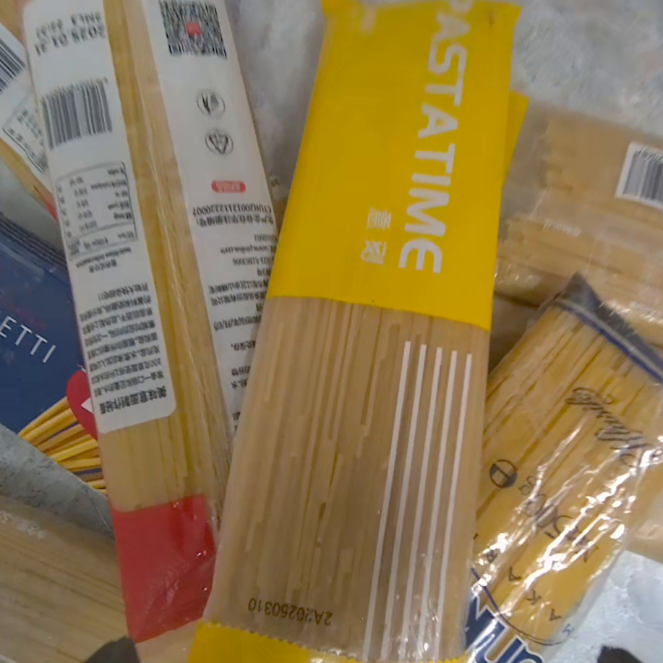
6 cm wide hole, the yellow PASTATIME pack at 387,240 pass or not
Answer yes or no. no
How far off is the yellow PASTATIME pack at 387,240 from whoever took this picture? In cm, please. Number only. 17.8
